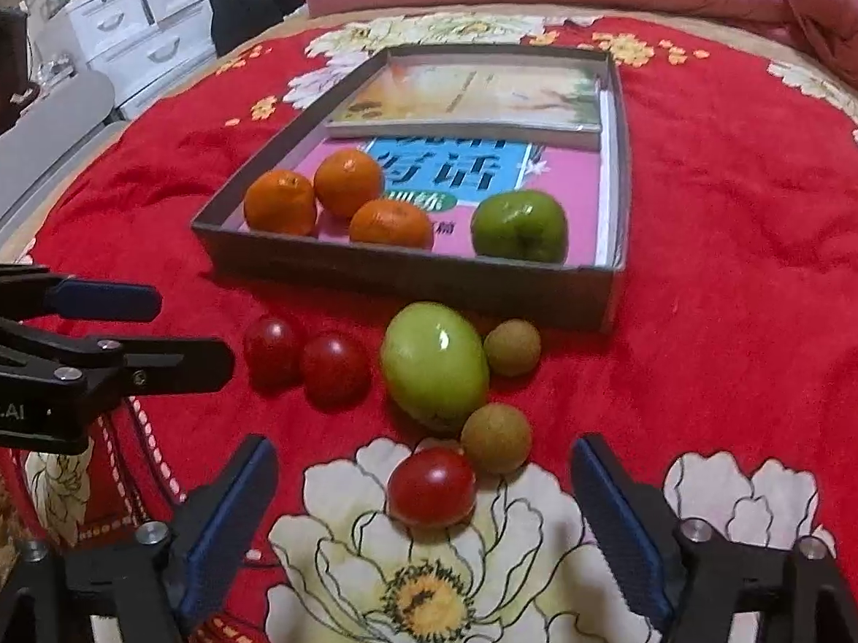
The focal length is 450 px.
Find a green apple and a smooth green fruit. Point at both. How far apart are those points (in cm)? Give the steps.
Green apple: pixel (518, 225), depth ~ 16.8 cm
Smooth green fruit: pixel (432, 353), depth ~ 16.0 cm
Gap across the image ~ 5.9 cm
Depth gap = 16.8 - 16.0 = 0.8 cm
Straight-line distance = sqrt(gap across the image**2 + depth gap**2) = sqrt(5.9**2 + 0.8**2) = 6.0 cm
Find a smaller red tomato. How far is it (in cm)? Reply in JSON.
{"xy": [432, 484], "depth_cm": 13.8}
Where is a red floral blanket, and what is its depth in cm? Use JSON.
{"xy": [802, 366], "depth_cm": 14.1}
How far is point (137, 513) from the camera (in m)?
0.16
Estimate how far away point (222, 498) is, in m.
0.08
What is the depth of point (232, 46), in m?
1.34
